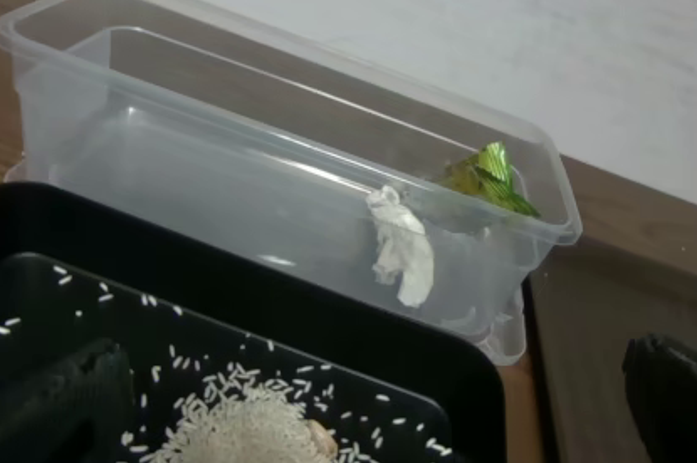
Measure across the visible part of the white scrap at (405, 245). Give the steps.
Real size ≈ 2.7 cm
Edge pixels: (378, 248), (428, 243)
Size in pixels = sqrt((428 - 378)^2 + (248 - 243)^2) = 50 px
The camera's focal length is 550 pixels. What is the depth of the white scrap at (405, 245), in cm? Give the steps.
Distance = focal length * real size / size in pixels = 550 * 2.7 / 50 = 29.7 cm
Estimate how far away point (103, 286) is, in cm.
27.8
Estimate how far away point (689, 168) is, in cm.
60.5
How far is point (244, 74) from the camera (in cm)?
38.6
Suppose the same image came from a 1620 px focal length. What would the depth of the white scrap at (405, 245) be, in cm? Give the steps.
Distance = focal length * real size / size in pixels = 1620 * 2.7 / 50 = 87.5 cm
